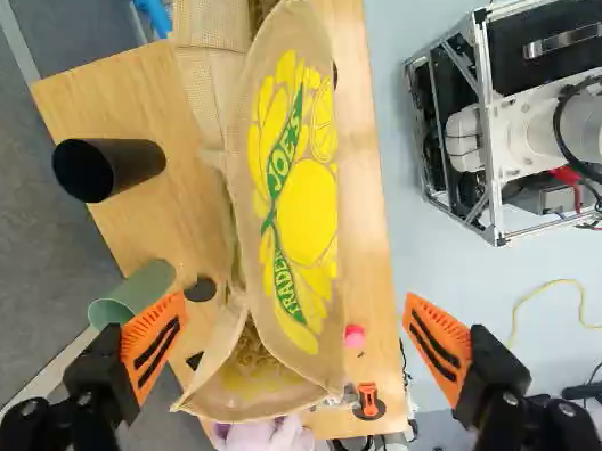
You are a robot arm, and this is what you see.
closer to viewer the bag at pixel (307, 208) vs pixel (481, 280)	The bag at pixel (307, 208).
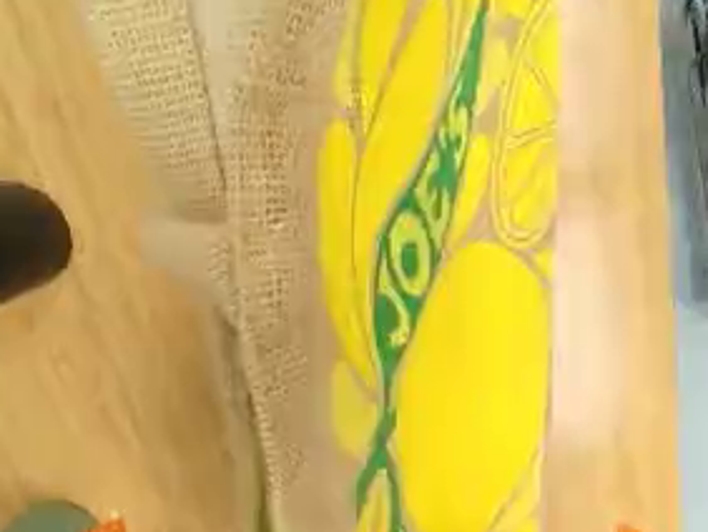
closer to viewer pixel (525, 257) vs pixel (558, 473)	Pixel (525, 257).
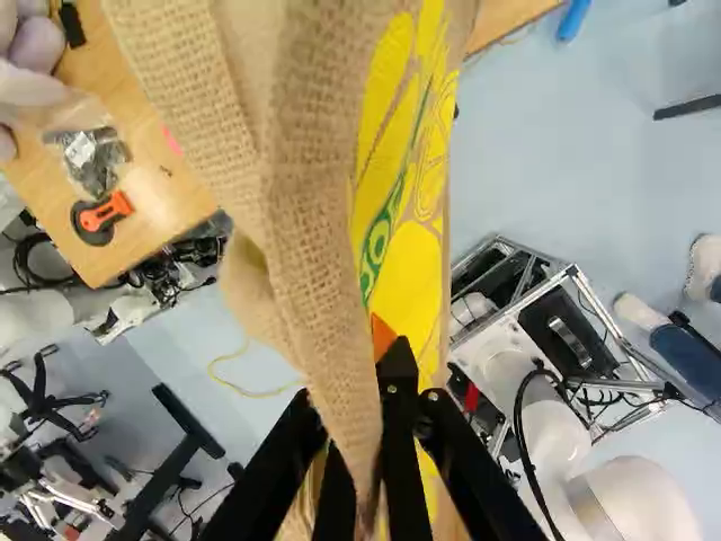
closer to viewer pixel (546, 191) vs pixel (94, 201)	Pixel (94, 201).
